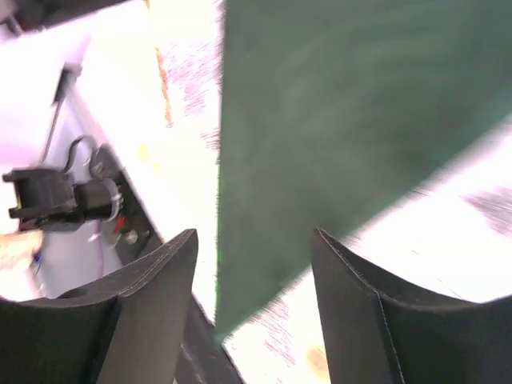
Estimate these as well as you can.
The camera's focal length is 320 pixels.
Input: State the lateral offset of the dark green napkin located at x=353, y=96 with respect to the gripper tips.
(A) 8 cm left
(B) 8 cm right
Output: (B)
Input: Would moving the gripper 10 cm in its pointing direction leave it still before the dark green napkin?
(A) Yes
(B) No
Output: (A)
